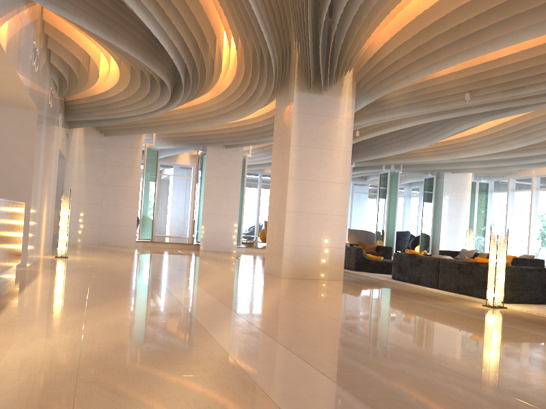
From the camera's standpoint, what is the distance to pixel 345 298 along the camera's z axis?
8.47 metres

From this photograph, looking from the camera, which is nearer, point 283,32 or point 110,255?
point 283,32

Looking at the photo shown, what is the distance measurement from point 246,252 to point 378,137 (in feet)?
19.9

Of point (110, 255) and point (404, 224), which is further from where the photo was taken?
point (404, 224)

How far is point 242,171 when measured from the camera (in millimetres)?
21692

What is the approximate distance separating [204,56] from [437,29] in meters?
4.16

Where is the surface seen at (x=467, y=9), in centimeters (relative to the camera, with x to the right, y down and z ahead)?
(249, -248, 769)

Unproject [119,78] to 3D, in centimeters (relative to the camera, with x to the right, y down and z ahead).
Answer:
(-360, -295, 1455)

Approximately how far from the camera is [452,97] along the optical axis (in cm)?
1146

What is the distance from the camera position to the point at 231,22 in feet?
31.2

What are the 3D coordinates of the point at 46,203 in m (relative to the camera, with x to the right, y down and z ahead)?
(-4.81, -0.02, 13.20)

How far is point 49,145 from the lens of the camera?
42.2ft

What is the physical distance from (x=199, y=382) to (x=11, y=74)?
5679 millimetres

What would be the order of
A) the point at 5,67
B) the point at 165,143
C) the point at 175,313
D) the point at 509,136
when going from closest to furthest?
1. the point at 175,313
2. the point at 5,67
3. the point at 509,136
4. the point at 165,143

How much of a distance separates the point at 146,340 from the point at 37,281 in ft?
13.6

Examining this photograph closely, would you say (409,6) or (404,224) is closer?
(409,6)

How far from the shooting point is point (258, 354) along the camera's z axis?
441 cm

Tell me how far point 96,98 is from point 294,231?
720cm

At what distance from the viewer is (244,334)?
5.19 meters

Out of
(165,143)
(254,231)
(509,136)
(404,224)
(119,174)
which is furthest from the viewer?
(404,224)

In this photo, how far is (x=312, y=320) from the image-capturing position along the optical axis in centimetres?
621

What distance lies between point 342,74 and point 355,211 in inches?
765

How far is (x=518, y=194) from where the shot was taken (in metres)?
22.8
